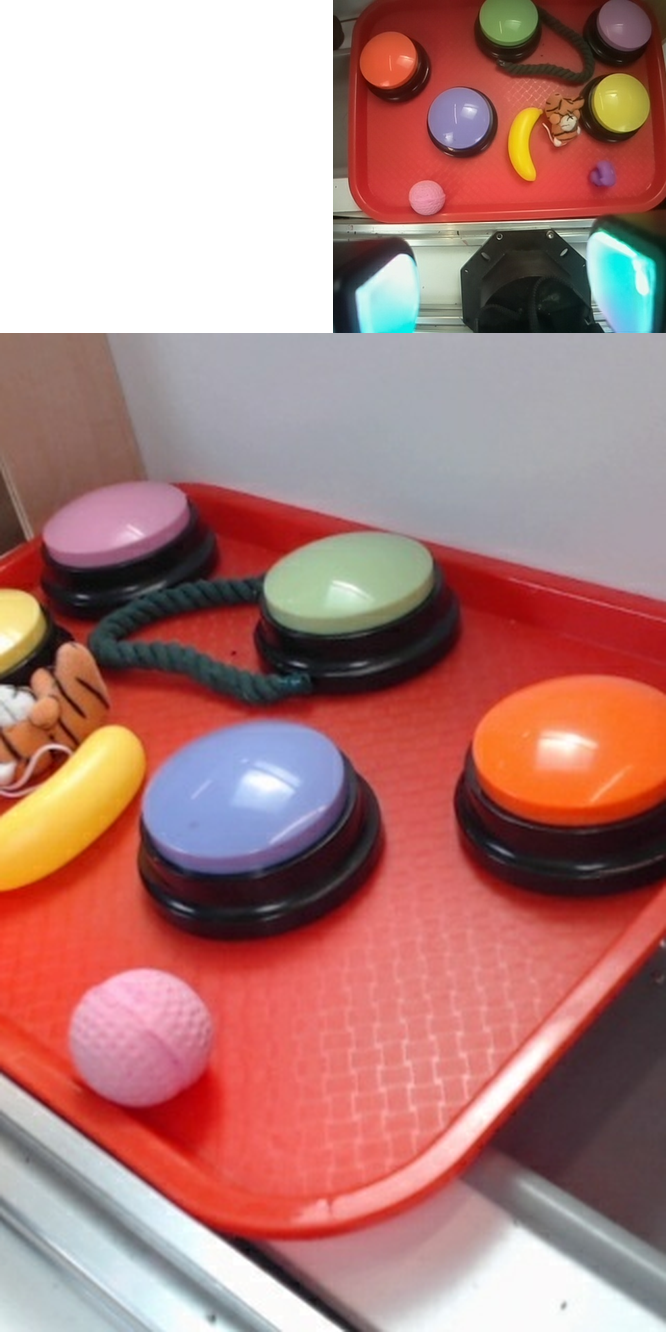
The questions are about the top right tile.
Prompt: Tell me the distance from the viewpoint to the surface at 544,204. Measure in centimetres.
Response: 29.2cm

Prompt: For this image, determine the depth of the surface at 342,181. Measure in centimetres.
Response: 30.6cm

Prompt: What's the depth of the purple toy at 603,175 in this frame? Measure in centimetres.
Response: 26.6cm

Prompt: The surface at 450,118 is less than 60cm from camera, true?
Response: yes

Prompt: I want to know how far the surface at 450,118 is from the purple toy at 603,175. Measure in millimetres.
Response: 192mm

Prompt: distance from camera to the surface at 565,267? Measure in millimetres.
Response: 271mm

